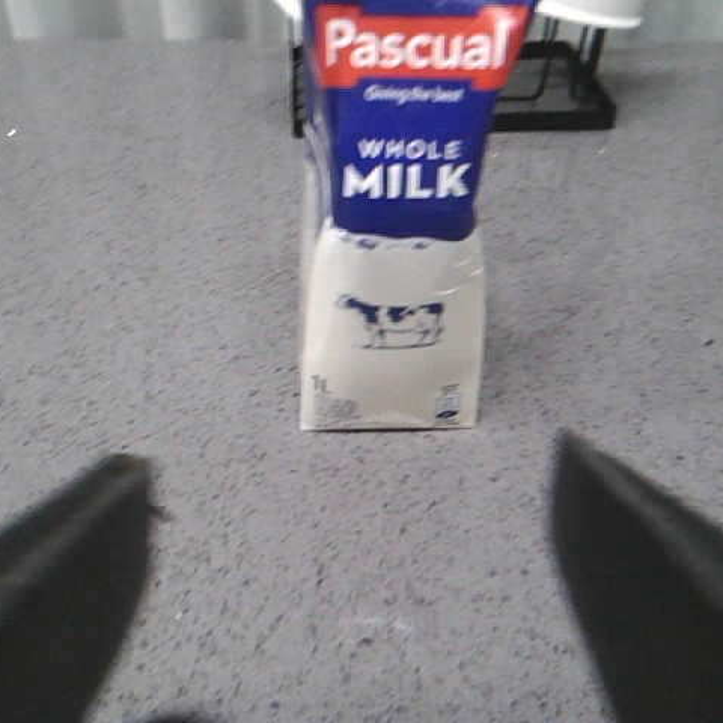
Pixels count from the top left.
Looking down the gripper's axis, how far ahead of the tips is the milk carton near (405, 74)? Reply in plain English.
Answer: 11.6 cm in the pointing direction.
To aim straight at the milk carton near (405, 74), how far up or down in the gripper frame should the gripper travel? Reply in plain English.
Answer: Offset is 6.6 cm up.
Left or right: where is the milk carton near (405, 74) relative to the jaws? Reply in plain English.
Answer: From what I can see, right.
